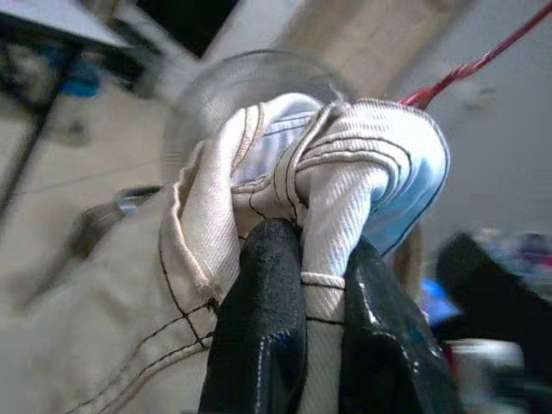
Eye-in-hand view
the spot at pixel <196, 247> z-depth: 10.0 centimeters
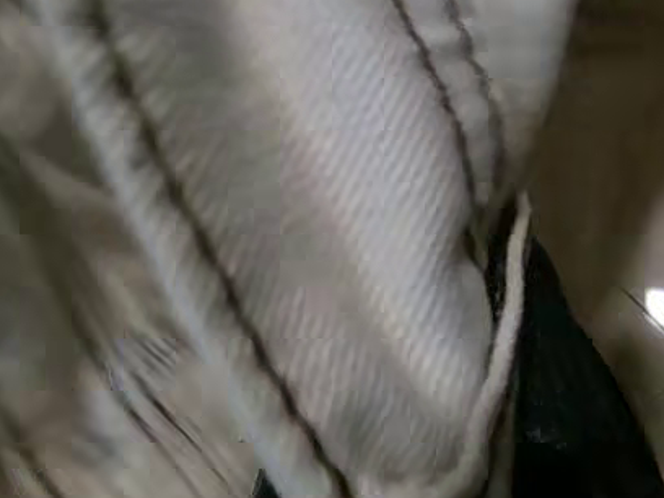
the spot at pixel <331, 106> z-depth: 6.6 centimeters
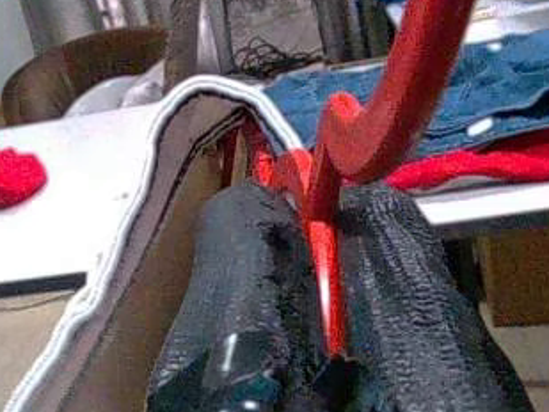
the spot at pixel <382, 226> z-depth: 7.5 centimeters
